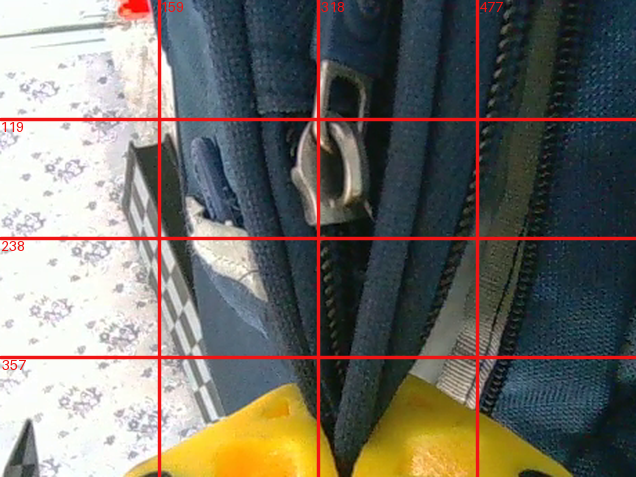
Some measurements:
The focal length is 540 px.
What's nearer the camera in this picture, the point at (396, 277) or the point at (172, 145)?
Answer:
point at (396, 277)
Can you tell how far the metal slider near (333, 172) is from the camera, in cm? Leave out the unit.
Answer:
6.9
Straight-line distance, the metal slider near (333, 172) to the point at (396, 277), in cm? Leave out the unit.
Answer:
1.6
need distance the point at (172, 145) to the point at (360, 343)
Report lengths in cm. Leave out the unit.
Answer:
55.7
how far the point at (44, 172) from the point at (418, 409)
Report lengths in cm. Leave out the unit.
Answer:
74.0
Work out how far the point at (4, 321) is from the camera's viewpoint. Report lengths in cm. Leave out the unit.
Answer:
66.1
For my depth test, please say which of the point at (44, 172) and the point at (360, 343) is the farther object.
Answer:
point at (44, 172)
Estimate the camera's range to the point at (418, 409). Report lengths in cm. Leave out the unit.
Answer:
8.0
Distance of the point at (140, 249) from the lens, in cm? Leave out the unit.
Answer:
70.2
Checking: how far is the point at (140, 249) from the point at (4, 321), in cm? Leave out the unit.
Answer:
17.4
